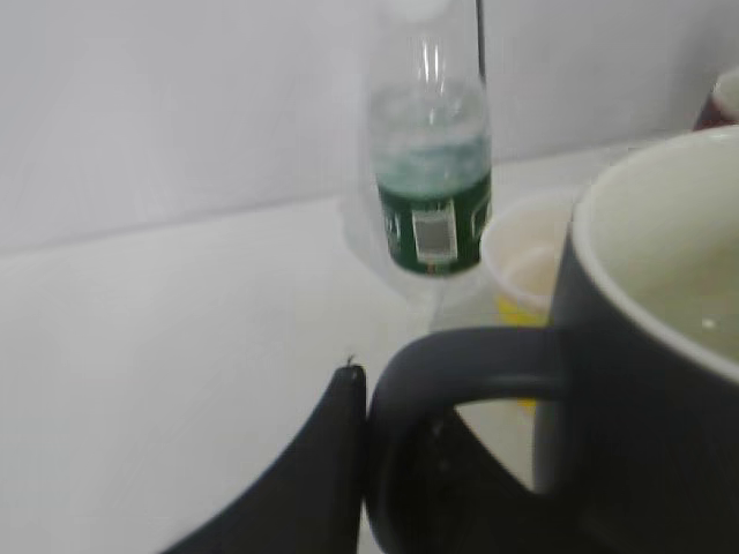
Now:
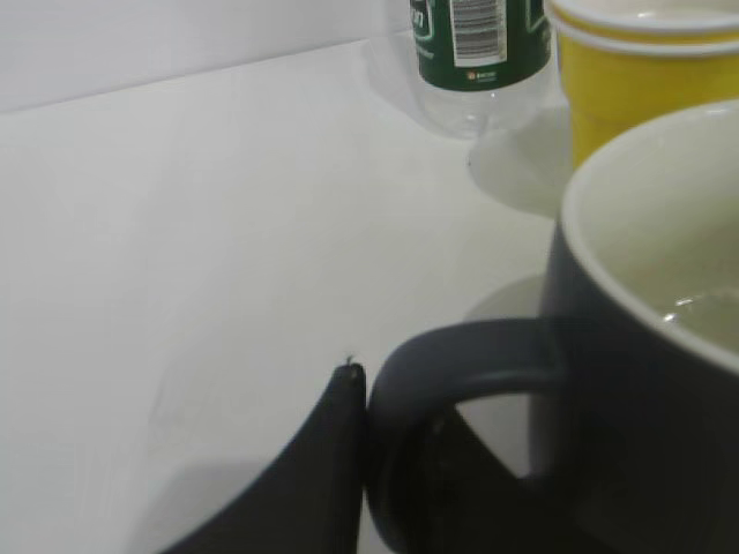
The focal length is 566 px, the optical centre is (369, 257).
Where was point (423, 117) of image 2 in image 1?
[391, 281]
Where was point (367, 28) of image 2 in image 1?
[342, 185]
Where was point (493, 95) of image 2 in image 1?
[448, 279]
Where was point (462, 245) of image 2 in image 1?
hidden
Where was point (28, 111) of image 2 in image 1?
[37, 250]
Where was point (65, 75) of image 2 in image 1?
[74, 220]
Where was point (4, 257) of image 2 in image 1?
[32, 411]
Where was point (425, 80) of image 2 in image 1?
[394, 261]
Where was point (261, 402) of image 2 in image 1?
out of view
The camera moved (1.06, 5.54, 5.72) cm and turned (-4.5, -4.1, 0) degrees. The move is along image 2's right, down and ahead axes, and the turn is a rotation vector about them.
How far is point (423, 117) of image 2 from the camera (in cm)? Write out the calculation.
In image 1: (391, 281)
Lens distortion: small
With the camera's turn undone = (391, 281) rotated by (4.5, 4.1, 0) degrees = (432, 237)
Parallax in y = 237 − 117 = 120 px
Pixels from centre = 237 − 257 = -20 px
Depth = (focal length × move down − pixels from centre × move ahead) / parallax = (566 × 5.54 − (-20) × 5.72) / 120 = (3135.64 − (-114.4)) / 120 = 3250.04 / 120 = 27.1 cm
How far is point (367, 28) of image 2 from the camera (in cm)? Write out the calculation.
In image 1: (342, 185)
Lens distortion: small
With the camera's turn undone = (342, 185) rotated by (4.5, 4.1, 0) degrees = (382, 139)
Parallax in y = 139 − 28 = 111 px
Pixels from centre = 139 − 257 = -118 px
Depth = (focal length × move down − pixels from centre × move ahead) / parallax = (566 × 5.54 − (-118) × 5.72) / 111 = (3135.64 − (-674.96)) / 111 = 3810.6 / 111 = 34.3 cm
